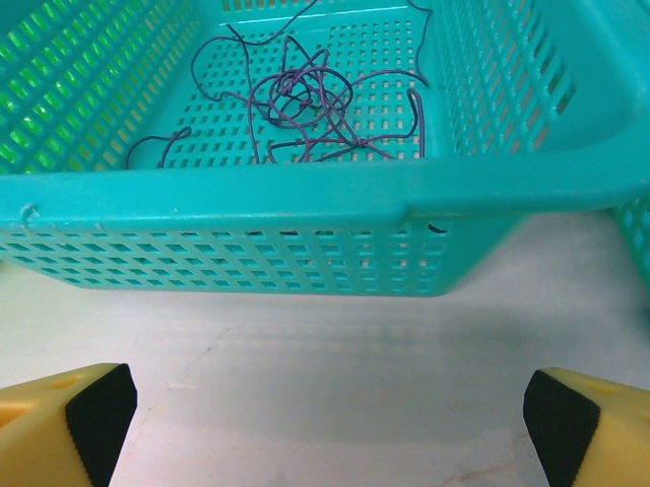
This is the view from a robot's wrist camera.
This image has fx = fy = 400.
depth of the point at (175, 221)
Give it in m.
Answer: 0.084
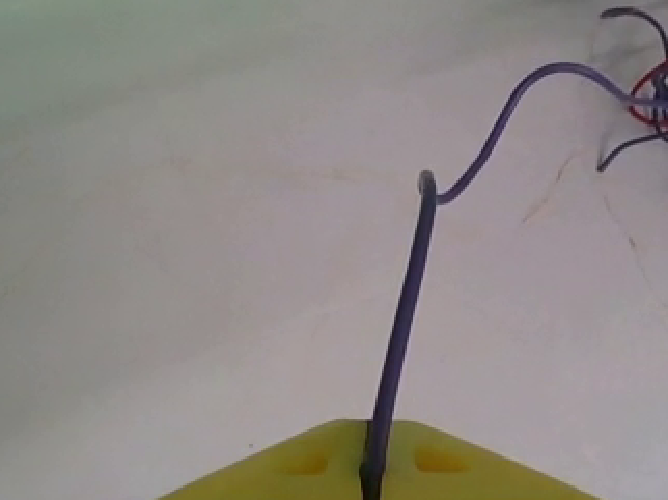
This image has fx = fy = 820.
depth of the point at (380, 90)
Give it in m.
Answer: 0.240
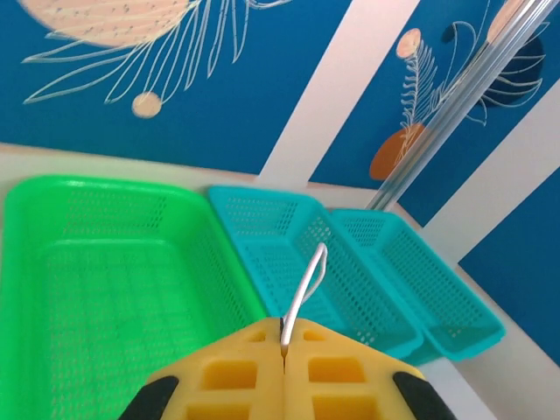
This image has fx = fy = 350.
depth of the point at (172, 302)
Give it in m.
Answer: 0.482
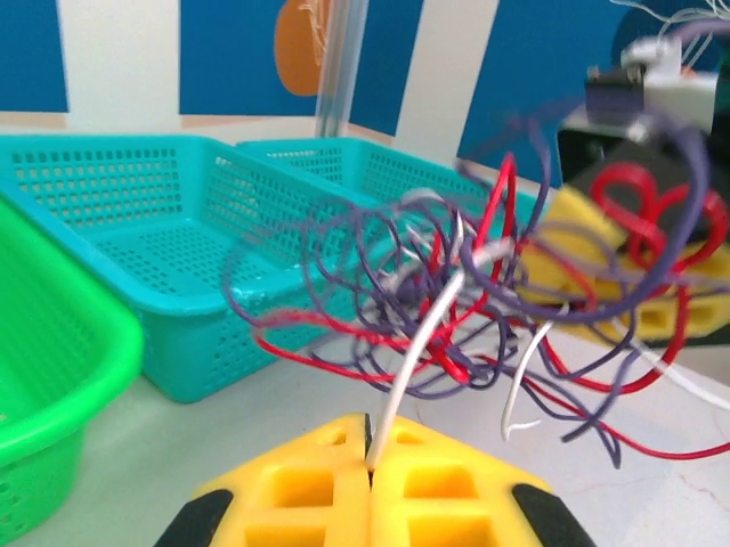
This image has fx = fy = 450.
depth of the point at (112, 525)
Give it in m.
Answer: 0.227
